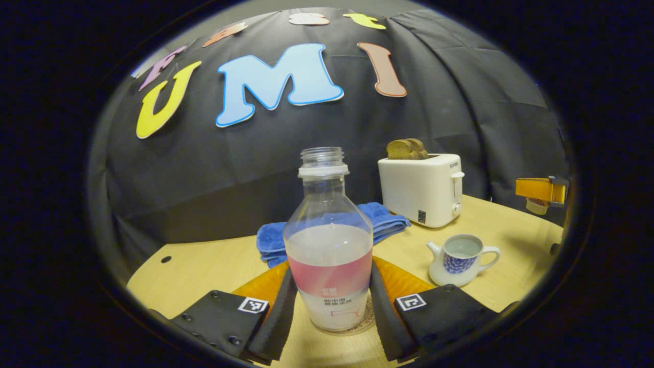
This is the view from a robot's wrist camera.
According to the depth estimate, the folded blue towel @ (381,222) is 0.36 m from the camera.
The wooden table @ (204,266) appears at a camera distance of 0.30 m.
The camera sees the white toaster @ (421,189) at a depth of 0.32 m.
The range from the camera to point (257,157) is 0.40 m.
